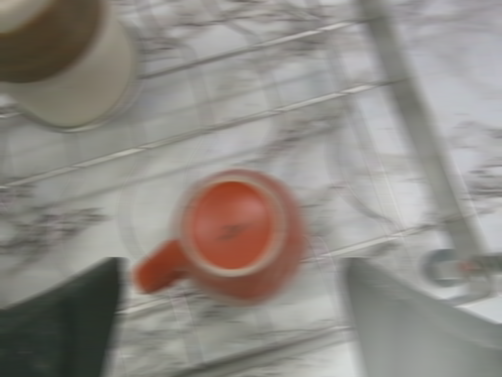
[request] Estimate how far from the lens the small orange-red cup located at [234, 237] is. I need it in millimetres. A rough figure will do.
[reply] Estimated at 146 millimetres.
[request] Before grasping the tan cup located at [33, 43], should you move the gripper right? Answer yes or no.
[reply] No
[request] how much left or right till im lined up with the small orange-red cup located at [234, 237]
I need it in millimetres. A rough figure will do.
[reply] Best guess: 1 millimetre to the right.
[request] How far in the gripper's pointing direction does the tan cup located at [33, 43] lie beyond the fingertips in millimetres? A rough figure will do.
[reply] 67 millimetres ahead.
